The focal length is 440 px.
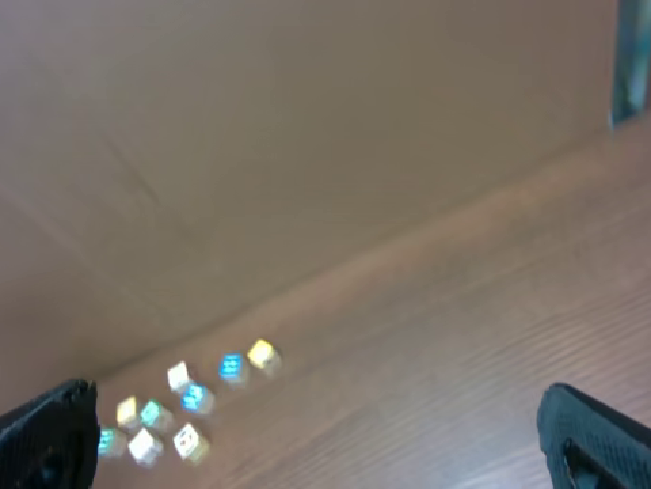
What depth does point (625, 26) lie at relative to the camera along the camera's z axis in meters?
0.618

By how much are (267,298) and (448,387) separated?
34.4 cm

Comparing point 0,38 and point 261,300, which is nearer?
point 0,38

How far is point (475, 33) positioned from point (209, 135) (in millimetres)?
359

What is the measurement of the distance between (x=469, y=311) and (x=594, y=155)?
337 millimetres

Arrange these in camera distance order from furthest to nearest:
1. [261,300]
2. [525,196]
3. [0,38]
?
1. [261,300]
2. [525,196]
3. [0,38]

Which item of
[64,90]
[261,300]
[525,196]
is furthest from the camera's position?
[261,300]

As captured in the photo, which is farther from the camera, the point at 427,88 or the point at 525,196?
the point at 525,196

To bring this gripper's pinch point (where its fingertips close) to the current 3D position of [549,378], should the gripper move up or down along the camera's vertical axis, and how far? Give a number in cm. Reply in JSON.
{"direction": "down", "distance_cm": 11.6}

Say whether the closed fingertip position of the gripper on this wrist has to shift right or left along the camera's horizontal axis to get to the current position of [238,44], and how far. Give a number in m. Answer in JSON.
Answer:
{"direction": "left", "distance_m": 0.099}

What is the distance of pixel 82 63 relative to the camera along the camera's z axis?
18.54 inches

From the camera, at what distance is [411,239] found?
2.338 feet

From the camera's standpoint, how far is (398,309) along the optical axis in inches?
24.92

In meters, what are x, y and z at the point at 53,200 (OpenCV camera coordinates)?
(-0.348, -0.056, 0.561)

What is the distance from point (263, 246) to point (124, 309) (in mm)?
246

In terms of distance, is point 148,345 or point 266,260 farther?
point 148,345

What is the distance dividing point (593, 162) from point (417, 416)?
47.6 cm

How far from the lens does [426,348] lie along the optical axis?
574 millimetres

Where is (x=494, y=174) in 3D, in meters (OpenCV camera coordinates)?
(0.272, -0.112, 0.703)

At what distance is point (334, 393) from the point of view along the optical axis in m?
0.584

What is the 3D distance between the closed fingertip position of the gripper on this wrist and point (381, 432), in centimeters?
47.5

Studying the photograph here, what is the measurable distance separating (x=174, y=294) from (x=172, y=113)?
0.988 ft

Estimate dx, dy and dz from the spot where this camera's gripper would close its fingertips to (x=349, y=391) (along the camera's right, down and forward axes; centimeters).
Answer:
(3.1, 15.9, 48.2)

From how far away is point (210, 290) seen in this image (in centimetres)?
71.7

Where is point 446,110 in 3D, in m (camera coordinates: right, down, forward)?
(0.170, -0.187, 0.611)

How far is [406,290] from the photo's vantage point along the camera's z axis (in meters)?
0.650

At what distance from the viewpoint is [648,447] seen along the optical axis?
66 mm
